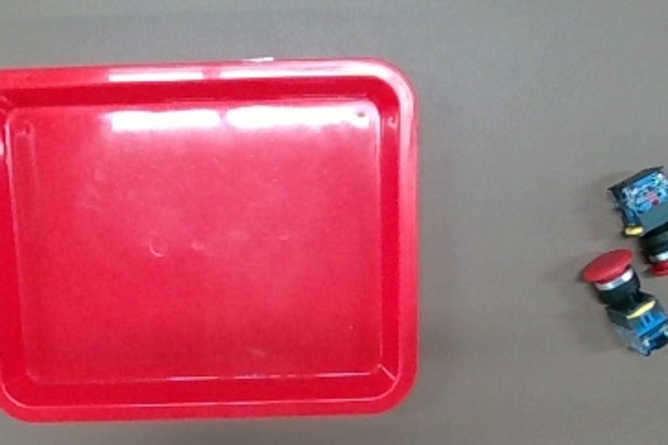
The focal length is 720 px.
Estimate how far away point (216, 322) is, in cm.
56.7
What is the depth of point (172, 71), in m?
0.510
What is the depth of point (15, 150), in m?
0.544
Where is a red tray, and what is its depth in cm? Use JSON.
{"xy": [192, 237], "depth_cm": 55.5}
